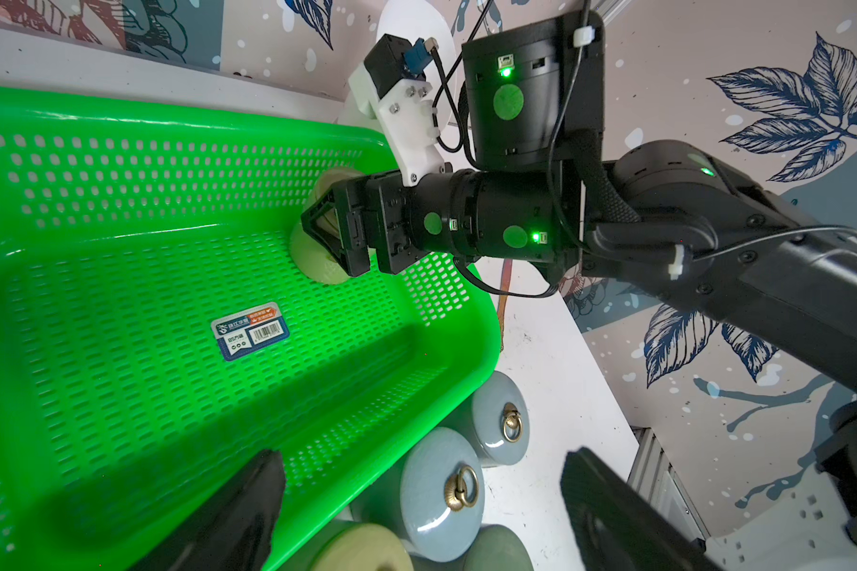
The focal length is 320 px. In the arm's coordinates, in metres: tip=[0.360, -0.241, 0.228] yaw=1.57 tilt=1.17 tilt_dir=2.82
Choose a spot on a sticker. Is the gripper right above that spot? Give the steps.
Sticker: pixel (254, 328)
Spot straight below the gripper: (252, 491)
Offset right in the image ≈ -0.031 m
Offset up in the image ≈ 0.114 m
Image right, in the arm's axes = (cos(yaw), sin(yaw)) = (cos(1.57), sin(1.57)) = (0.001, 1.000)
Image up, in the arm's axes = (-sin(yaw), cos(yaw)) = (-1.000, 0.001)
Move = offset right · image right + offset up · image up = -0.031 · (0.001, 1.000) + 0.114 · (-1.000, 0.001) = (-0.114, -0.031) m
New position = tip + move = (0.360, -0.241) + (-0.114, -0.031) = (0.246, -0.272) m
Length of the move = √((-0.114)² + (-0.031)²) = 0.118 m
Lined up (within 0.02 m)? 0.118 ≥ 0.02, so no
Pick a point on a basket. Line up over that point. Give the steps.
Basket: pixel (137, 211)
Spot straight below the gripper: (252, 491)
Offset right in the image ≈ -0.134 m
Offset up in the image ≈ 0.164 m
Image right, in the arm's axes = (cos(yaw), sin(yaw)) = (cos(1.57), sin(1.57)) = (0.001, 1.000)
Image up, in the arm's axes = (-sin(yaw), cos(yaw)) = (-1.000, 0.001)
Move = offset right · image right + offset up · image up = -0.134 · (0.001, 1.000) + 0.164 · (-1.000, 0.001) = (-0.164, -0.134) m
New position = tip + move = (0.360, -0.241) + (-0.164, -0.134) = (0.196, -0.375) m
Length of the move = √((-0.164)² + (-0.134)²) = 0.212 m
Lined up to begin with (within 0.02 m)? 0.212 ≥ 0.02, so no
